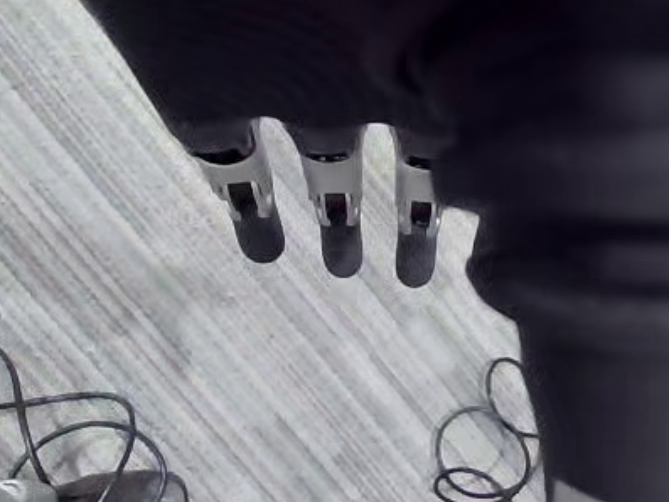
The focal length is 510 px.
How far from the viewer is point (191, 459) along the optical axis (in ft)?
1.878

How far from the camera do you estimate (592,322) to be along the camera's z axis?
0.184ft

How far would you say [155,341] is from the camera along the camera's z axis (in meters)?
0.595

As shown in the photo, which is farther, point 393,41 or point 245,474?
point 245,474

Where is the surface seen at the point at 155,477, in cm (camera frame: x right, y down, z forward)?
(-19.5, 24.9, 55.7)

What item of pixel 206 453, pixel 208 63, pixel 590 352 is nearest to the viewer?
pixel 590 352

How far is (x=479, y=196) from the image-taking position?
6.6 cm

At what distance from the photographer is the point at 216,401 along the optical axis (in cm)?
59.2

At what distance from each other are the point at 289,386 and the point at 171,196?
0.860 ft

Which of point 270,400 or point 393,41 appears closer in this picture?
point 393,41

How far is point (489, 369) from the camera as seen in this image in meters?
0.683

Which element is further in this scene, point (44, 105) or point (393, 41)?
point (44, 105)

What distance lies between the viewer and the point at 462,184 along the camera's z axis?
68 millimetres

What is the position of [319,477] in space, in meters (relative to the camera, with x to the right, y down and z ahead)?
(-0.020, 0.277, 0.596)

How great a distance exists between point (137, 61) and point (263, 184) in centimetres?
5.9

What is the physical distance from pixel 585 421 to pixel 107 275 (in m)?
0.611

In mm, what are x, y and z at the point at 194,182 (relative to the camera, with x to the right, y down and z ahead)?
(-162, -76, 645)

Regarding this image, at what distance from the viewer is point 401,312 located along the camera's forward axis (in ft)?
2.190

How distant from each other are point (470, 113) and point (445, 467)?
0.664 meters

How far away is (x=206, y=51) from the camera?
8.0 cm

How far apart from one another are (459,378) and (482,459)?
0.117m

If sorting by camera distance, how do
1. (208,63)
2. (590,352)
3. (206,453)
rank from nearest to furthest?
(590,352)
(208,63)
(206,453)
